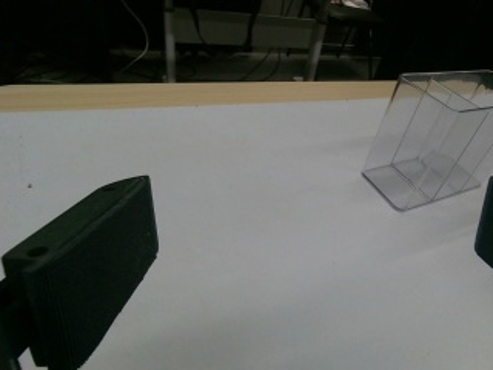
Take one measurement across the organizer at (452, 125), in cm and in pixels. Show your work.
True size ≈ 15.7 cm
Edges: (388, 201), (485, 72)
Size in the image = √((485 - 388)² + (201 - 72)²) = 161 px
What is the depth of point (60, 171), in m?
0.256
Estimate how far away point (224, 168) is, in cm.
29.6
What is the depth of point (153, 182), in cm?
26.7
